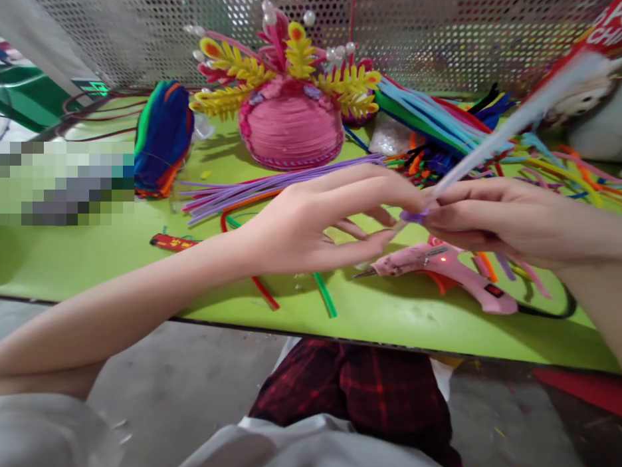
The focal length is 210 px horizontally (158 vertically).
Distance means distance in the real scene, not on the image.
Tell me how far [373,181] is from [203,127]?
46.5 centimetres

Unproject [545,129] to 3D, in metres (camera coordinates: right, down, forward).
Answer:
(0.390, -0.229, 0.327)

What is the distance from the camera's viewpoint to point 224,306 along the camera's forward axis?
0.718ft

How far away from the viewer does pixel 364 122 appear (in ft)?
1.307

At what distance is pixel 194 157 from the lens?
384 millimetres

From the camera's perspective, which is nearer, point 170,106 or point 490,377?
point 170,106

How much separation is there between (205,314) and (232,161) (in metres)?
0.314

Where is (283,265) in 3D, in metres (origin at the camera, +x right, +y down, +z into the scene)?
(-0.017, 0.027, 0.134)

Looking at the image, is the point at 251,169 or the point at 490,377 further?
the point at 490,377

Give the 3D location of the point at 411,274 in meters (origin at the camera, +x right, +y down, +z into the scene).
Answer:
(0.109, 0.059, 0.216)

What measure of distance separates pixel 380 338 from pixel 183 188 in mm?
373

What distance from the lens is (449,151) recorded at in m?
0.280

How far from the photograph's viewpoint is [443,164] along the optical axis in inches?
10.46

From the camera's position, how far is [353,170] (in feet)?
0.402

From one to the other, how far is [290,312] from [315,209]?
156 millimetres

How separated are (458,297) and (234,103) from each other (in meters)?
0.448

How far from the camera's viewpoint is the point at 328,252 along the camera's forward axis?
12.8cm

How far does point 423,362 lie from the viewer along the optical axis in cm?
30.5

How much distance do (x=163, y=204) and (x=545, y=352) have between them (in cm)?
49.3

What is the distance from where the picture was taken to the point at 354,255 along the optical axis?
130 mm
